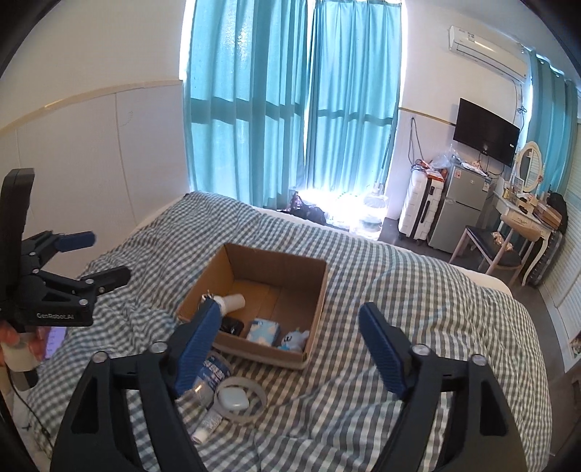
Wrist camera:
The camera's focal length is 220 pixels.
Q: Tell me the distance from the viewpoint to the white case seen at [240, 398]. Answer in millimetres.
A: About 297 millimetres.
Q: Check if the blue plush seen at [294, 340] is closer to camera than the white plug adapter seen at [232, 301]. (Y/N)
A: Y.
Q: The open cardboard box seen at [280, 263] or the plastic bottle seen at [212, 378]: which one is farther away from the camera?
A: The open cardboard box.
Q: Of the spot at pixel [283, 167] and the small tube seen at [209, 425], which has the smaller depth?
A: The small tube seen at [209, 425].
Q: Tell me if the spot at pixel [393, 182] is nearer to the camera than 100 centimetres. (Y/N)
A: N.
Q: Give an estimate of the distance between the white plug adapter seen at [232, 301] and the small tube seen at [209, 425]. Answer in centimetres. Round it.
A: About 24 centimetres.
